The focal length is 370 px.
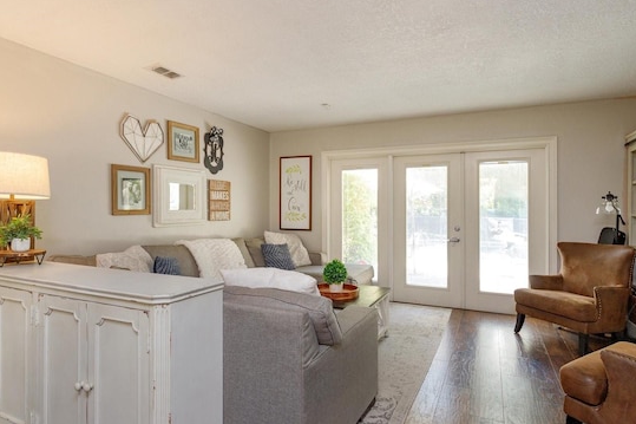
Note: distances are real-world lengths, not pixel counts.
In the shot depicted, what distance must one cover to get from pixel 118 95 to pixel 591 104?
493cm

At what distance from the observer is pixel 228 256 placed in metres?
4.06

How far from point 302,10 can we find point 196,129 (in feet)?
8.22

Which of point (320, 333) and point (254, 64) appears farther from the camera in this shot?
point (254, 64)

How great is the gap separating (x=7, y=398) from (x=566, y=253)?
4.62m

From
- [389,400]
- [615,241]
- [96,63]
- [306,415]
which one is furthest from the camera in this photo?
[615,241]

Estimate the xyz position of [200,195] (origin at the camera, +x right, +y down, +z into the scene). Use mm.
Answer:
(-1412, -193, 4406)

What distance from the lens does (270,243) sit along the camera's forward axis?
4.86 m

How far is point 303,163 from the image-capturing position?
219 inches

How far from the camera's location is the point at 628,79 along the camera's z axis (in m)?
3.44

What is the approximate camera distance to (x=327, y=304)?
1684 mm

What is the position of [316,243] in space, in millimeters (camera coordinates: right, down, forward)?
(-18, 480, 5459)

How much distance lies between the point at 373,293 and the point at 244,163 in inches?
110

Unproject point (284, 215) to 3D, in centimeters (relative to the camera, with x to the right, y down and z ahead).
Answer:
(-51, 6, 569)

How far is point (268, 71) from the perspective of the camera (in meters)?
3.28

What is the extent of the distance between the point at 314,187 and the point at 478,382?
348cm

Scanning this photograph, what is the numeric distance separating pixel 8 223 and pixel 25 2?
1.31m

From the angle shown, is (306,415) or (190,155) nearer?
(306,415)

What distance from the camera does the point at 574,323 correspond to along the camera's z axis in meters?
3.20

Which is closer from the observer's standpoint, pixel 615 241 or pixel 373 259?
pixel 615 241

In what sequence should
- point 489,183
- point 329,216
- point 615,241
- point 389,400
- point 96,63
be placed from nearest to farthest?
point 389,400 → point 96,63 → point 615,241 → point 489,183 → point 329,216

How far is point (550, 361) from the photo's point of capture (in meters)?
3.03

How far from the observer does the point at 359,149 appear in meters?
5.22
